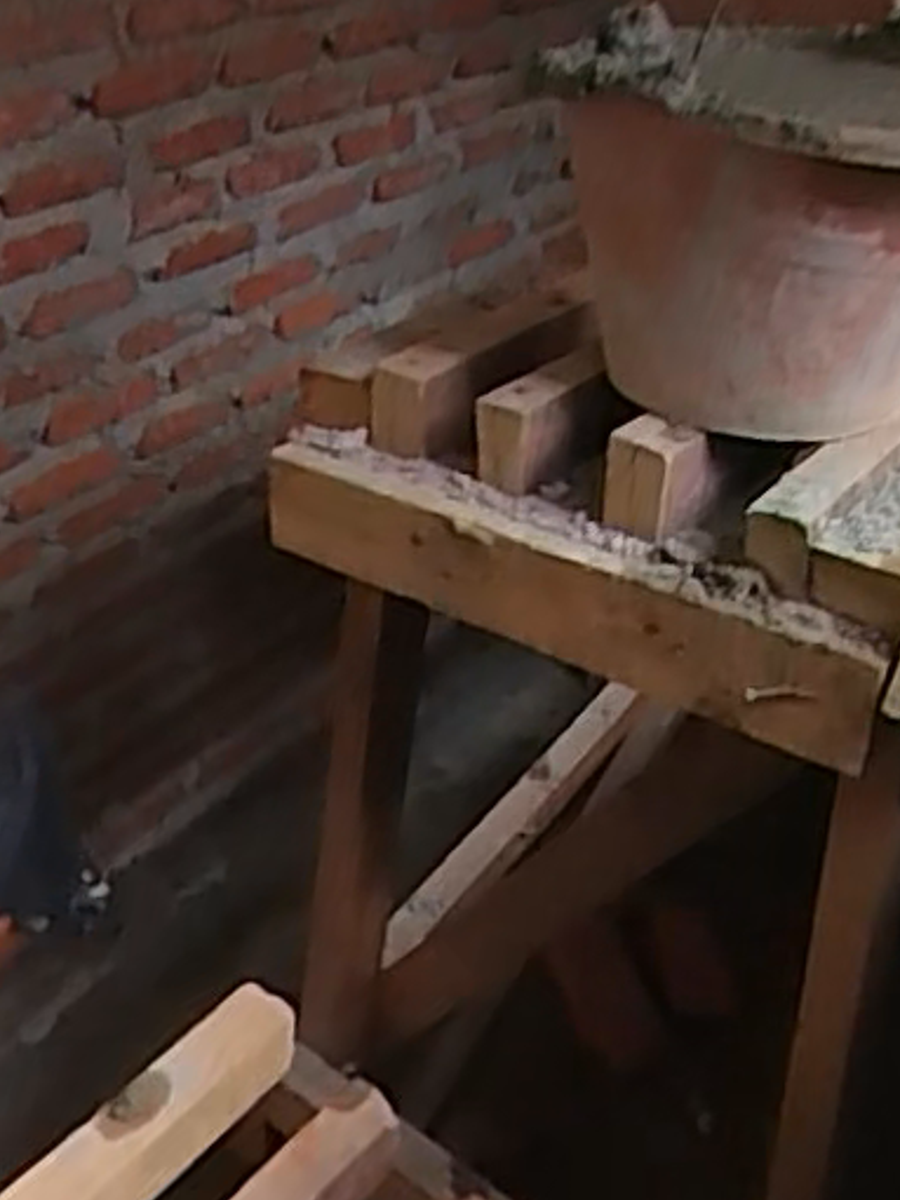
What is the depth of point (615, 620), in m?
0.694
